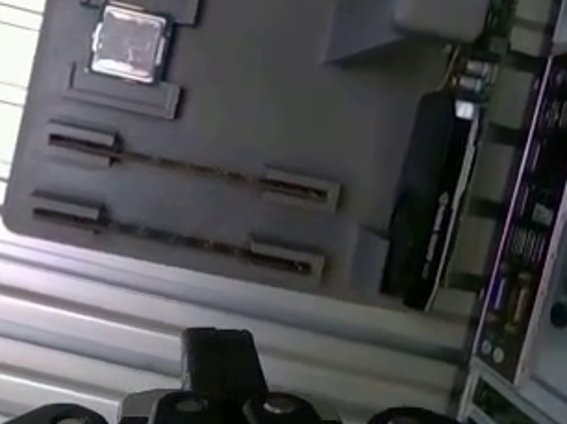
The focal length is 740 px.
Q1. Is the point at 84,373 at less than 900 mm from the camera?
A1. Yes

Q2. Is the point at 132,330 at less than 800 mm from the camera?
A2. Yes

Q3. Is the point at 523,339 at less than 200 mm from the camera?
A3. No

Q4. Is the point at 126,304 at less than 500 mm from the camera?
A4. Yes

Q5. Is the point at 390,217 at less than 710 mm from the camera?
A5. Yes

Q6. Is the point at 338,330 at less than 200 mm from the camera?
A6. No

